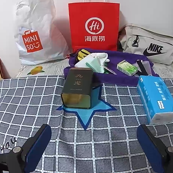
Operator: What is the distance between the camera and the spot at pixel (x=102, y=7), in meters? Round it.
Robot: About 0.42 m from the camera.
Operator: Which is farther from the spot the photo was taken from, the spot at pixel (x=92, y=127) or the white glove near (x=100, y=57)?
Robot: The white glove near (x=100, y=57) is the farther one.
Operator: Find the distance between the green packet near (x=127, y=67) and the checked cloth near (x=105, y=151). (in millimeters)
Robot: Roughly 323 mm.
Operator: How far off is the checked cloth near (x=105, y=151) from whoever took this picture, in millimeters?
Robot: Close to 232 mm.
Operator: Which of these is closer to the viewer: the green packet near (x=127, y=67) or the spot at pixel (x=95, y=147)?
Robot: Pretty sure it's the spot at pixel (x=95, y=147).
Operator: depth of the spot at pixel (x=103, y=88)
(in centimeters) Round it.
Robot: Maybe 39 cm.
